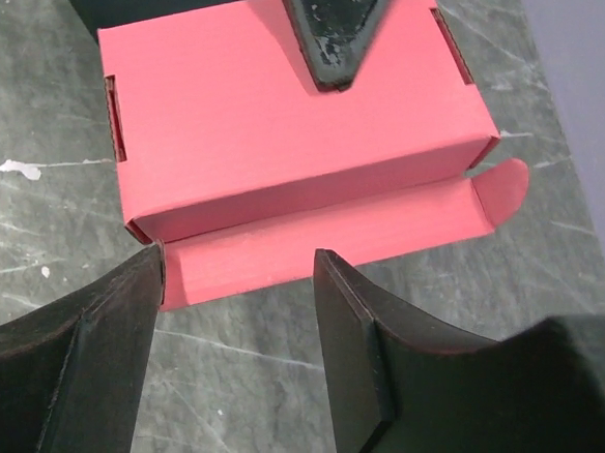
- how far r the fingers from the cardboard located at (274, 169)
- roughly 3.2 cm
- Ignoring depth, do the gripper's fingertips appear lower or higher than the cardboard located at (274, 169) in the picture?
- lower
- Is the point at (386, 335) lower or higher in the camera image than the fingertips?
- lower
